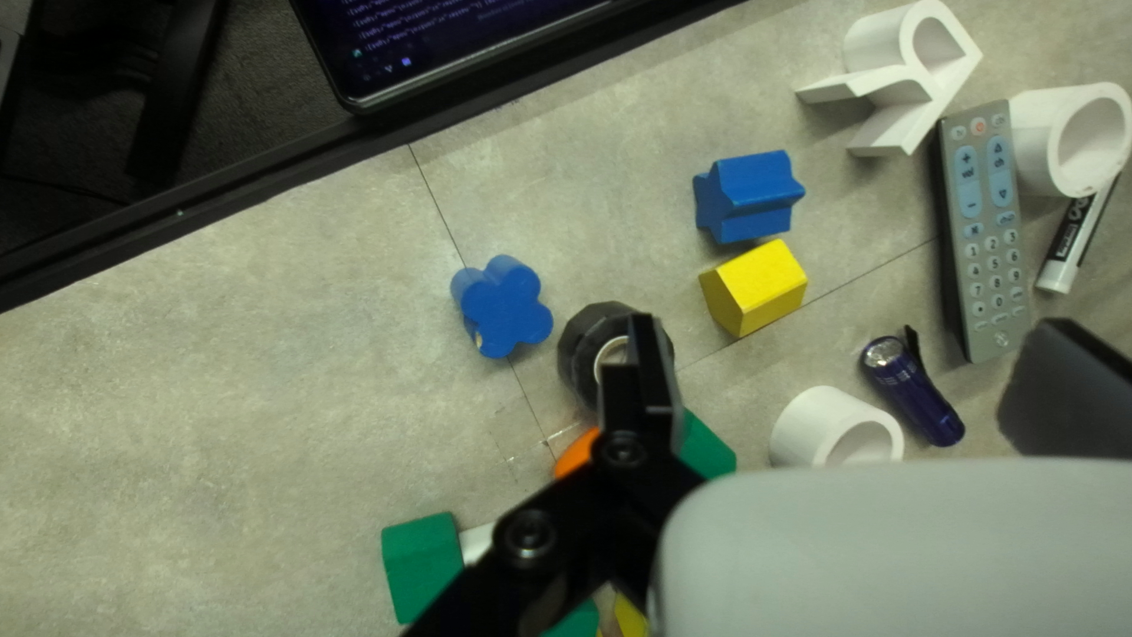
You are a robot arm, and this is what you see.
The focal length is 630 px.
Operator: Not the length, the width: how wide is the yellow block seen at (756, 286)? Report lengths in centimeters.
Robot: roughly 5.2 cm
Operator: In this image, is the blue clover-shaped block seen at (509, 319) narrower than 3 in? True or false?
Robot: true
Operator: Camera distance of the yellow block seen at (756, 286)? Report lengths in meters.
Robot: roughly 0.322 m
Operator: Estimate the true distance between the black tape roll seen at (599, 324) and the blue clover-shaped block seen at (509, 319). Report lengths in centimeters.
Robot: roughly 5.0 cm
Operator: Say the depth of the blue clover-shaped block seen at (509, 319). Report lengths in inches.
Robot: roughly 11.1 in
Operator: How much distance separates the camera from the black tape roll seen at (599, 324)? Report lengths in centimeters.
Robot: roughly 30.9 cm
